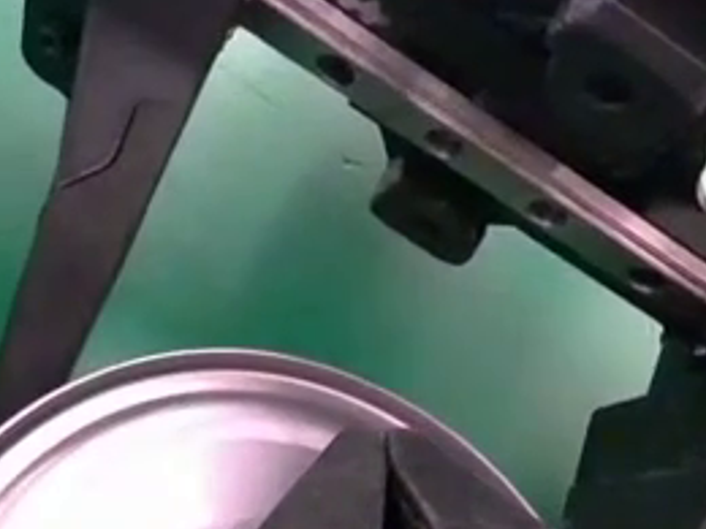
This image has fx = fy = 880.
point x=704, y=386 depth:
13 cm
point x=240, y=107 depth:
17 cm
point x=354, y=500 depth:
8 cm
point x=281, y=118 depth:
17 cm
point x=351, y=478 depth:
9 cm
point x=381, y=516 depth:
8 cm
